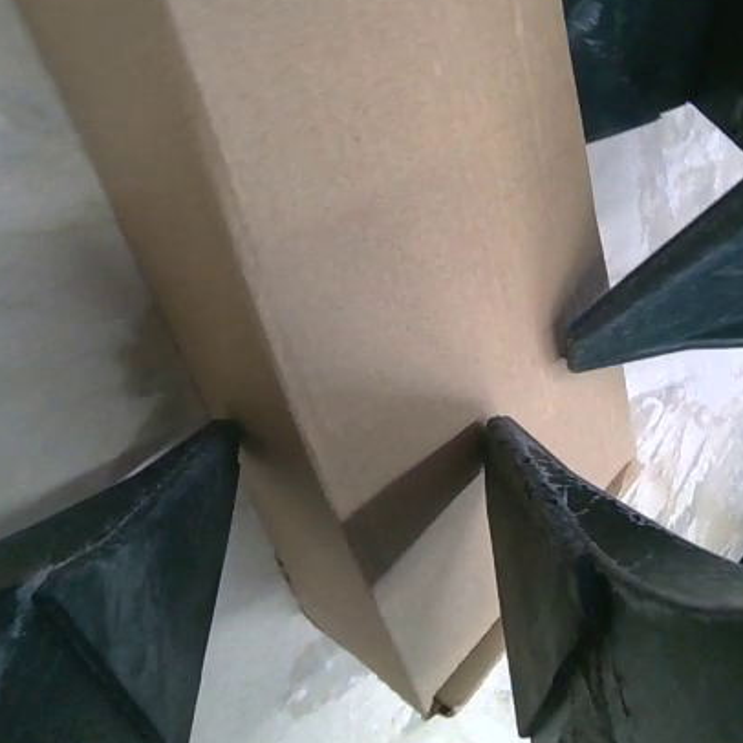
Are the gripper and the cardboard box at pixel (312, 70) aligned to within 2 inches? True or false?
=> false
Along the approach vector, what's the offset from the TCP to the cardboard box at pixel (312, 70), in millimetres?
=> The cardboard box at pixel (312, 70) is 15 millimetres ahead.
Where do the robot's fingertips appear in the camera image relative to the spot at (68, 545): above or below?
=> The robot's fingertips appear above the spot at (68, 545) in the camera image.
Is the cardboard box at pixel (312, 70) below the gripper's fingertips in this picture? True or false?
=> False.
